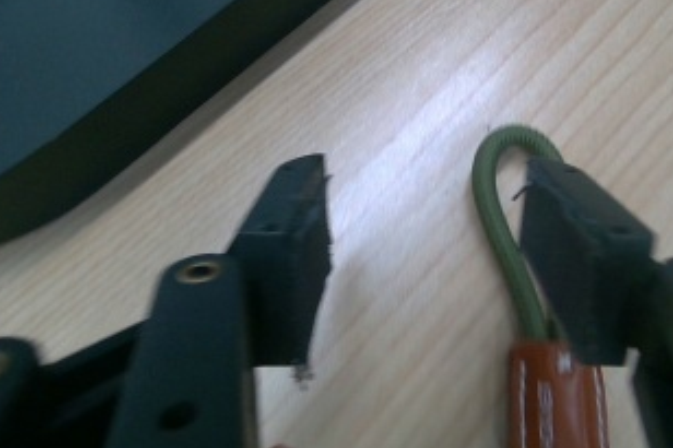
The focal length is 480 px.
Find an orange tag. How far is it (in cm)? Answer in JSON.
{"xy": [558, 414], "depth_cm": 11.9}
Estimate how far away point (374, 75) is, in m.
0.162
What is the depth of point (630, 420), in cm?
13.1
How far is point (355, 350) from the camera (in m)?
0.135
